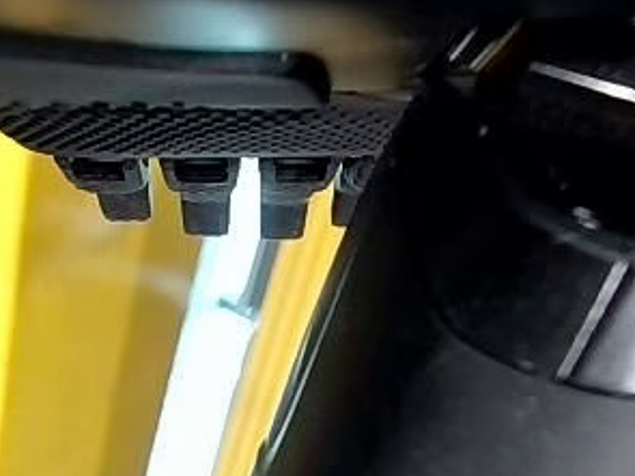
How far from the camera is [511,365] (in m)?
0.06

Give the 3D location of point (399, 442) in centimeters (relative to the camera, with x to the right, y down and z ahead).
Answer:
(0.9, 2.2, 7.0)

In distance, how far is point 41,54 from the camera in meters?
0.06

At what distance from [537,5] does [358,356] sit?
3.8 centimetres

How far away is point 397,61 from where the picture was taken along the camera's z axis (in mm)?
65

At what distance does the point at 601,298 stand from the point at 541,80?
0.064ft

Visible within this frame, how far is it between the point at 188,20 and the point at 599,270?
41mm

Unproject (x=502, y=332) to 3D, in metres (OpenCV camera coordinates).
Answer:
(0.017, 0.009, 0.062)

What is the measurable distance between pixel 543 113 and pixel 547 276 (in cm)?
1.4

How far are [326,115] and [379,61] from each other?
0.69 inches

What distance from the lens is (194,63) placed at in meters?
0.06

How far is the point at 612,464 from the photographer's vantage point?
0.214ft

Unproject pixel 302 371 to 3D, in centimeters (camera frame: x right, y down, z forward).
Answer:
(-0.2, 1.7, 8.1)

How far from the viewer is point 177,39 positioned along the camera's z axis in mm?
61

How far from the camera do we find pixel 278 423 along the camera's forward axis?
8.4 cm

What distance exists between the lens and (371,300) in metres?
0.07

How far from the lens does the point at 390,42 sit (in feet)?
0.21
